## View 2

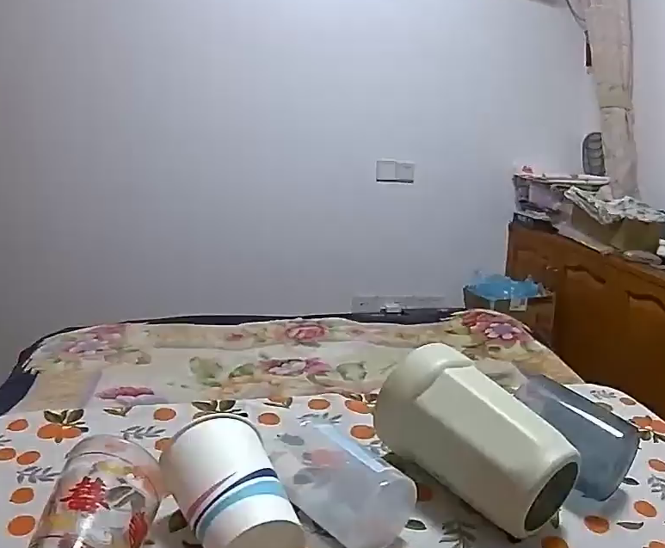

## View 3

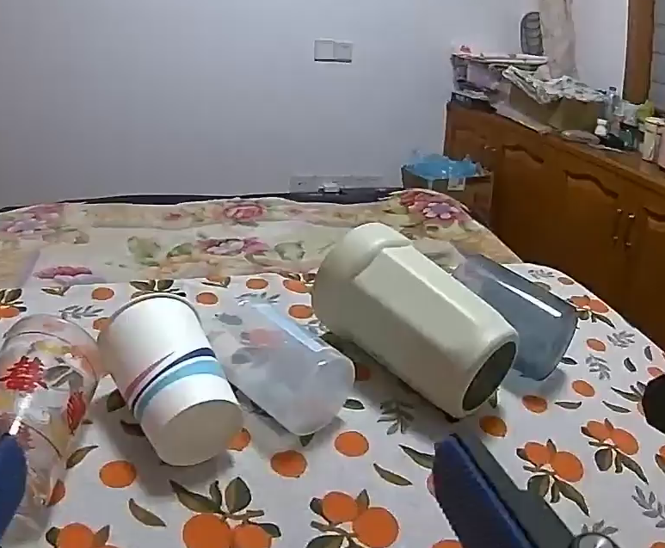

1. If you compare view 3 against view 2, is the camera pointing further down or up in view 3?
Down
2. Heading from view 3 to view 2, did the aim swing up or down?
Up
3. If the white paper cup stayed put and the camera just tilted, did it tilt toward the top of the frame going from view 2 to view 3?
No
